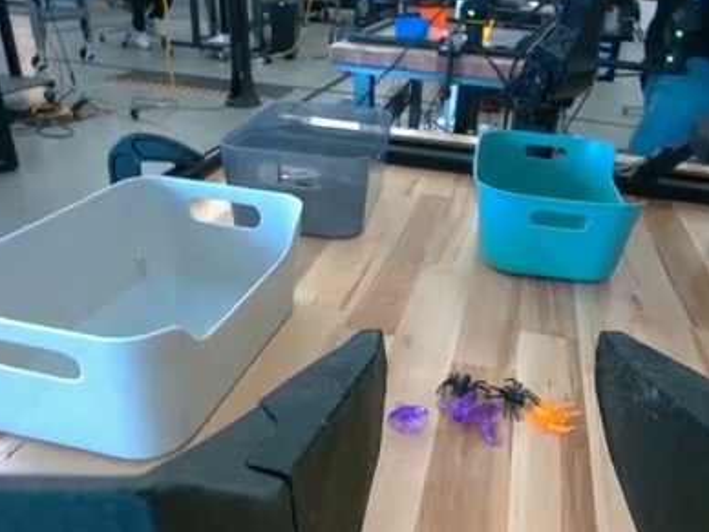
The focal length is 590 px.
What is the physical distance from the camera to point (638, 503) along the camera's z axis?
8.3 centimetres

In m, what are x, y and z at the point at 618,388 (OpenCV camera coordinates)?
(0.042, 0.019, 0.089)

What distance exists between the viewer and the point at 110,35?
574.3 cm

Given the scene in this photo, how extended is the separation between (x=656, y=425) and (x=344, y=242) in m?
0.49

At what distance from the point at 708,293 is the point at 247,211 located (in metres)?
0.40

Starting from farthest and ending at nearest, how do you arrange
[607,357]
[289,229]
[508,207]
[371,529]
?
[508,207], [289,229], [371,529], [607,357]

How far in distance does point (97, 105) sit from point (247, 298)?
4.46m

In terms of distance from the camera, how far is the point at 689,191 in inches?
26.70

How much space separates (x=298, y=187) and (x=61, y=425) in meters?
0.28

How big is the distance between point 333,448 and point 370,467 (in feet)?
0.08

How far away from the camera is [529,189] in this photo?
64.7cm

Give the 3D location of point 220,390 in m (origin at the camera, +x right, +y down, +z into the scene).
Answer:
(-0.075, 0.071, 0.355)

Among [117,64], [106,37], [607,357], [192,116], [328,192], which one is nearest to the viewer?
[607,357]

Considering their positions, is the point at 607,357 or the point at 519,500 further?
the point at 519,500

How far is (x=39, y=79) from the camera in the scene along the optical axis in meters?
3.85

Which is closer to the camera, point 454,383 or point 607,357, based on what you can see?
point 607,357

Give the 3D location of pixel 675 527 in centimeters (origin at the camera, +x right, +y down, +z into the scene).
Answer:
(4.2, 3.4, 7.2)

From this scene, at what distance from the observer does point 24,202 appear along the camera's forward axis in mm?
2896

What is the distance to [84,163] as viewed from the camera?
337.6cm

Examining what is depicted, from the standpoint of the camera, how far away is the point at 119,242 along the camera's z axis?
1.490 ft

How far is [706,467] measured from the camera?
65mm

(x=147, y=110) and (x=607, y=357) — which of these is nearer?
(x=607, y=357)

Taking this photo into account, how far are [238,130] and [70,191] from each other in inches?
107.91
